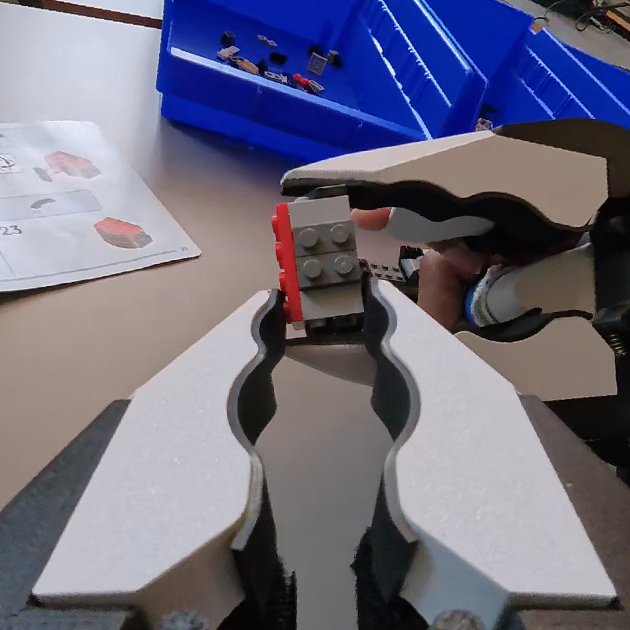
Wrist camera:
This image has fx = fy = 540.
- point 110,213 or the small lego assembly at 320,257 farther away: Point 110,213
- true distance point 567,450 to the small lego assembly at 320,257: 7.7 centimetres
- point 617,368 depth from viewpoint: 16.2 centimetres
